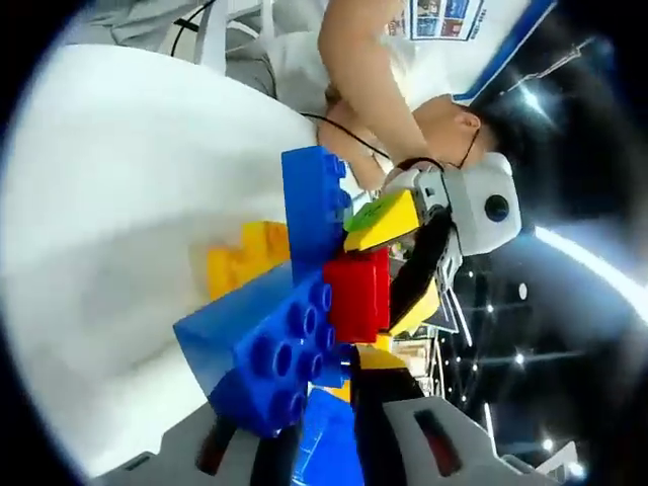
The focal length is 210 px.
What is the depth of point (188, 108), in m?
0.104
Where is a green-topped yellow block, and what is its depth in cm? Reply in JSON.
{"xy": [383, 218], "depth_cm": 9.0}
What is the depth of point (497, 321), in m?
2.729
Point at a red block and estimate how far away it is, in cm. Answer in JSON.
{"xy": [357, 297], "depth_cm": 7.6}
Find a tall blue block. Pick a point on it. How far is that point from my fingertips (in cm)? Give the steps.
Where the fingertips would meet: pixel (346, 332), depth ≈ 12.8 cm
Tall blue block: pixel (312, 208), depth ≈ 8.6 cm
Forward = object depth − fingertip depth = 8.6 − 12.8 = -4.2 cm
Right of the fingertips ≈ -1.8 cm
Down from the fingertips ≈ -7.0 cm
Distance = √(forward² + right² + down²) = √((-4.2)² + (-1.8)² + (-7.0)²) = 8.4 cm
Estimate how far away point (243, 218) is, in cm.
16.2
